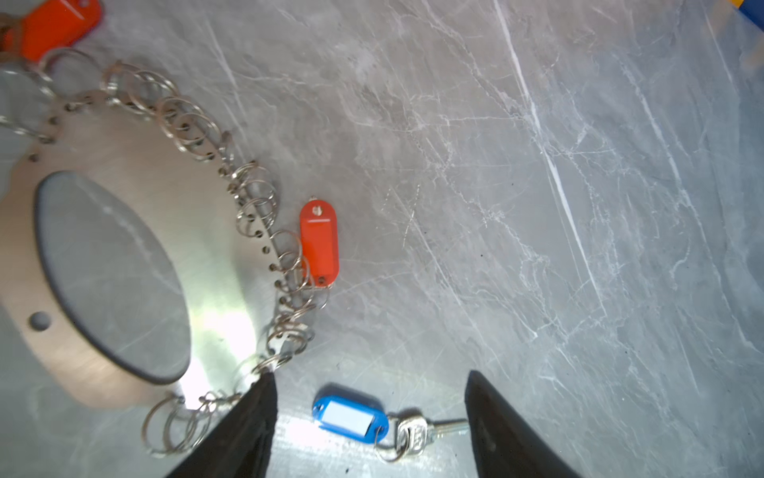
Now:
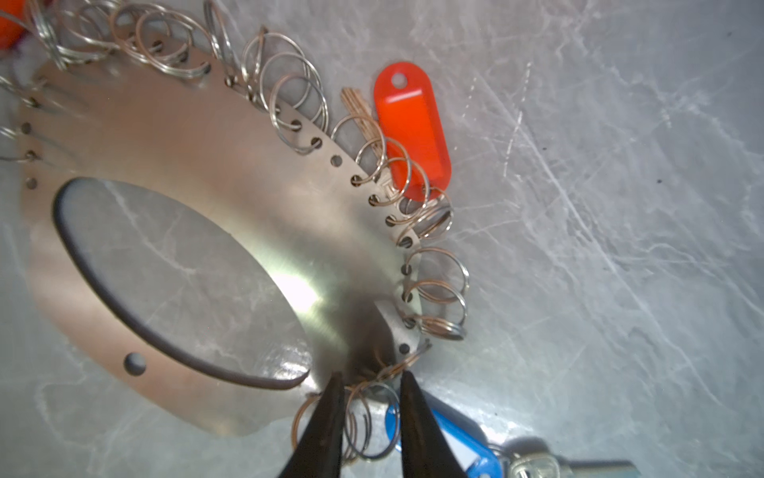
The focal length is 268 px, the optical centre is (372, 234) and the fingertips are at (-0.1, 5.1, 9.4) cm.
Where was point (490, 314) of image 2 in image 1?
[392, 328]
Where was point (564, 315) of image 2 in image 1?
[432, 329]
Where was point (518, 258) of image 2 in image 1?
[409, 295]
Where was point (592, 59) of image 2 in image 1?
[450, 187]
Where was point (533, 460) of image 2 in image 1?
[412, 421]
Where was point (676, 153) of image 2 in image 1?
[489, 241]
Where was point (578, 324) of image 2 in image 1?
[440, 335]
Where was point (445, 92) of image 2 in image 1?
[372, 195]
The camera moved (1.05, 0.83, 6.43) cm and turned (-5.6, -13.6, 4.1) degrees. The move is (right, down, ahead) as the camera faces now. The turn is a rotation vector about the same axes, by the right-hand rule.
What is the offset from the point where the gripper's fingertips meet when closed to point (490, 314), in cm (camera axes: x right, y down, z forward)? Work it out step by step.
Same point in image 1: (392, 328)
Lens distortion: small
Corrected for the turn = (392, 328) rotated by (5.6, 13.6, -4.1) degrees = (463, 299)
Parallax in x = 463 − 490 = -27 px
Pixels from centre = 463 − 372 = 91 px
Depth = (focal length × move right − pixels from centre × move ahead) / parallax = (268 × 1.05 − 91 × 6.43) / (-27) = (281.4 − 585.13) / (-27) = -303.73 / (-27) = 11.2 cm
Right of the camera ≈ 5.0 cm
Down from the camera ≈ 3.2 cm
From the fingertips = (right, down, depth) − fingertips = (5.0, 3.2, 11.2) − (-0.1, 5.1, 9.4) = (5.1, -1.9, 1.8) cm
Is that point where the fingertips would close? no
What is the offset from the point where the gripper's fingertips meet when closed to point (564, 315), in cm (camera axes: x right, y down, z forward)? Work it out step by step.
Same point in image 1: (432, 329)
Lens distortion: small
Corrected for the turn = (432, 329) rotated by (5.6, 13.6, -4.1) degrees = (507, 300)
Parallax in x = 507 − 564 = -57 px
Pixels from centre = 507 − 372 = 135 px
Depth = (focal length × move right − pixels from centre × move ahead) / parallax = (268 × 1.05 − 135 × 6.43) / (-57) = (281.4 − 868.05) / (-57) = -586.65 / (-57) = 10.3 cm
Right of the camera ≈ 7.4 cm
Down from the camera ≈ 2.9 cm
From the fingertips = (right, down, depth) − fingertips = (7.4, 2.9, 10.3) − (-0.1, 5.1, 9.4) = (7.5, -2.2, 0.9) cm
Is that point where the fingertips would close? no
